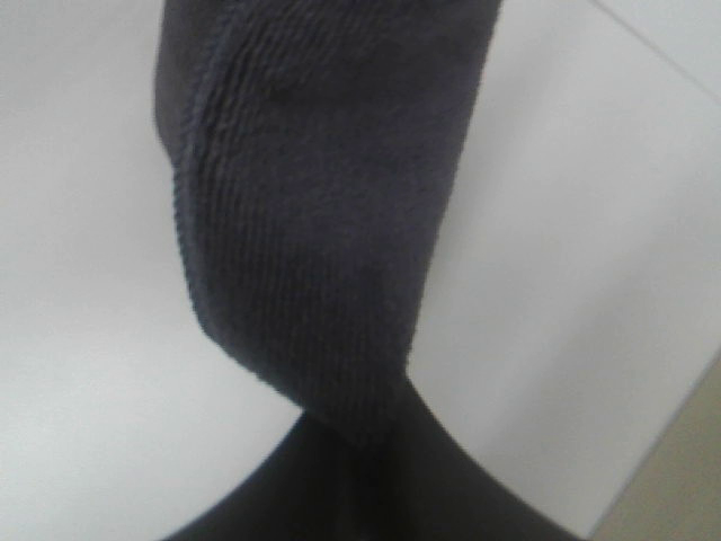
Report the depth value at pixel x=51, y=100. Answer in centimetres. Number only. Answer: 36.0
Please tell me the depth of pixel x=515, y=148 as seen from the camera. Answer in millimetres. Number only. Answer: 418
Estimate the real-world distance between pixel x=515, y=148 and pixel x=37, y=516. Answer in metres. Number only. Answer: 0.382
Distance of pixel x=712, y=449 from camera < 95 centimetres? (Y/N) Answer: Y.
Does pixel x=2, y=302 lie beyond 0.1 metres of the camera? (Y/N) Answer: Y.
